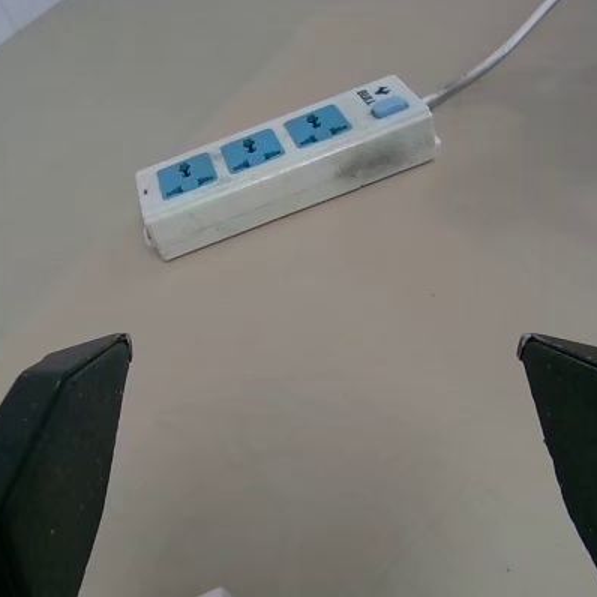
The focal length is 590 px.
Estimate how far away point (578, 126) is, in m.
0.332
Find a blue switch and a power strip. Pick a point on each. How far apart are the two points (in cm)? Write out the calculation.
Blue switch: pixel (392, 105), depth ≈ 33.1 cm
Power strip: pixel (332, 147), depth ≈ 32.6 cm
Offset across the image ≈ 4.2 cm
Depth offset = 33.1 − 32.6 = 0.5 cm
Distance = √(offset across the image² + depth offset²) = √(4.2² + 0.5²) = 4.2 cm
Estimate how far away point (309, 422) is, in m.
0.252
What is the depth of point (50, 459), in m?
0.069
